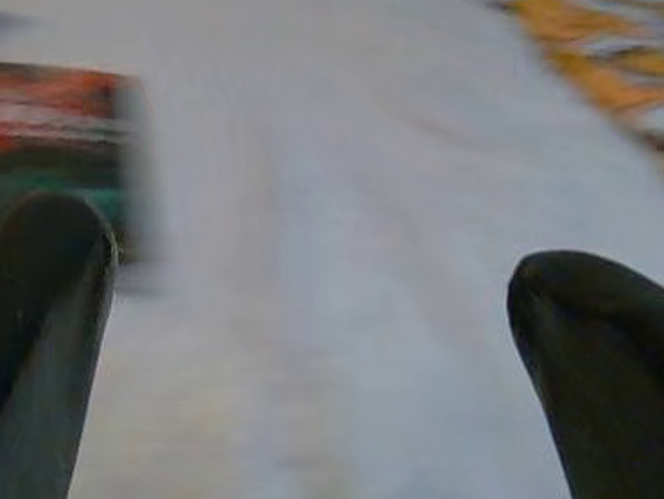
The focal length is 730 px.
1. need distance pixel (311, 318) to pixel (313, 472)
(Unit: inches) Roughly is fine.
3 inches or so.
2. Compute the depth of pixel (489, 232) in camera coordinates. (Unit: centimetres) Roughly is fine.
I'd estimate 44 centimetres.
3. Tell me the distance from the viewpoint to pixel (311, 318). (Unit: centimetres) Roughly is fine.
Looks like 33 centimetres.
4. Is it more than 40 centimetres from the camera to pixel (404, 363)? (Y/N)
N.
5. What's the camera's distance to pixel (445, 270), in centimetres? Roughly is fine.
Roughly 39 centimetres from the viewpoint.
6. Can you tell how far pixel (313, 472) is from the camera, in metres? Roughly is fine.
Close to 0.28 metres.
